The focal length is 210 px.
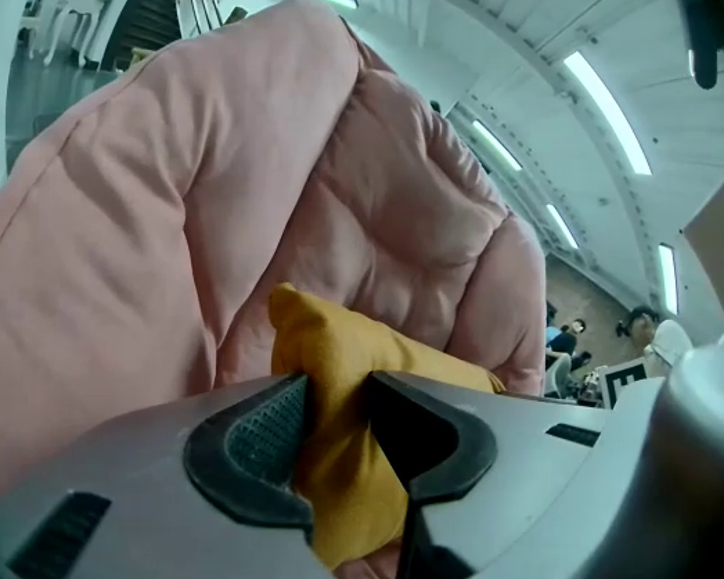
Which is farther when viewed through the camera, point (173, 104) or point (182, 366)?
point (182, 366)

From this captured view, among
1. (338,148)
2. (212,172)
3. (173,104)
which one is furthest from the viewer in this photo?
(338,148)

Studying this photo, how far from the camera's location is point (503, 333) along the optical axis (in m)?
0.344

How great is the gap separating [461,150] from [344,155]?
0.184 metres

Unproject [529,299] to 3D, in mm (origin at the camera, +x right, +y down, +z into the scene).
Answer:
(319, 25, 349)

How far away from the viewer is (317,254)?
0.744 ft

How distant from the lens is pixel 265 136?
0.114m

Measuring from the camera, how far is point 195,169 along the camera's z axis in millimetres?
85

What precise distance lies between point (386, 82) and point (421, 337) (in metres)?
0.370

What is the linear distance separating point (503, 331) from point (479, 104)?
445.3 cm

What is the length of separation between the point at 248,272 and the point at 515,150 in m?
4.875

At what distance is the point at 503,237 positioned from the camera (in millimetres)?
382

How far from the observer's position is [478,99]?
257.7 cm

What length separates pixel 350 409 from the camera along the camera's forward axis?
98 millimetres

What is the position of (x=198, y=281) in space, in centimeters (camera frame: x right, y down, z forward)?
(-11.9, -0.3, 12.6)

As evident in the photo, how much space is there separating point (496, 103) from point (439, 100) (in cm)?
105.2

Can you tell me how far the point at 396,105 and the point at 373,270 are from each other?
21.4 centimetres

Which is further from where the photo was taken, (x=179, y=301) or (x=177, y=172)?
(x=179, y=301)

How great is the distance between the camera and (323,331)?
3.85 inches

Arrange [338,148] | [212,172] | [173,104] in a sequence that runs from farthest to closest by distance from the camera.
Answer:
1. [338,148]
2. [212,172]
3. [173,104]

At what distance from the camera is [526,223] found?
41.4 centimetres

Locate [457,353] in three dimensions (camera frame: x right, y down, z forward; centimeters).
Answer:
(17.4, 11.8, 36.4)

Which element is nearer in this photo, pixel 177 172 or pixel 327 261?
pixel 177 172
